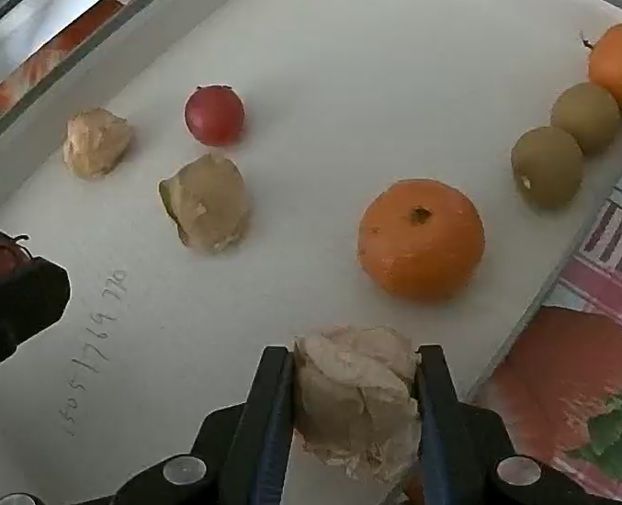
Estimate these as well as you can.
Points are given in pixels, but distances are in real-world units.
Query: Estimate the distance that separates the spot at (266,390) and the spot at (480,420). Tell me briefly.
Result: About 3.9 cm apart.
Query: Depth estimate for the spot at (16,404), please. Answer in a sentence.
Result: It's roughly 18.7 cm from the lens.
Query: Estimate the camera's range to the spot at (438,326). Answer in a sentence.
Result: It's about 17.2 cm away.
Query: Tell me: the spot at (254,8) or the spot at (263,454), which is nearer the camera? Tell me briefly.
Result: Going with the spot at (263,454).
Query: In this image, is the spot at (266,390) over 6 cm away from the camera? Reply YES or NO.
Result: YES
Query: Judging by depth only, is the spot at (365,79) nearer to the viewer than the spot at (480,420)? Reply YES or NO.
Result: NO
